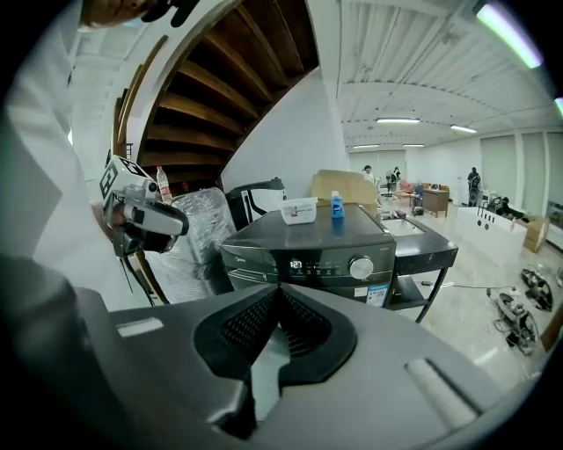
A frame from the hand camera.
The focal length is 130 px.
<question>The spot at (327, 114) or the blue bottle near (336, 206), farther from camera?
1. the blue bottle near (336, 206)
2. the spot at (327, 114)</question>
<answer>2</answer>
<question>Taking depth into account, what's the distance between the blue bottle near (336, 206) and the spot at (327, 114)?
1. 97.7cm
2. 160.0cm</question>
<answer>2</answer>
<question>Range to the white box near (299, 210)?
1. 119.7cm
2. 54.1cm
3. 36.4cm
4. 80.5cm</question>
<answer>2</answer>
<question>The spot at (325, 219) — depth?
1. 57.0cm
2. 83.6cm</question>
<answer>1</answer>
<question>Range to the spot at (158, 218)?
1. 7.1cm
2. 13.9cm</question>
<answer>2</answer>
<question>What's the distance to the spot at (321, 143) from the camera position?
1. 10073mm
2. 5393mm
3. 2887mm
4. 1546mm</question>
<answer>4</answer>
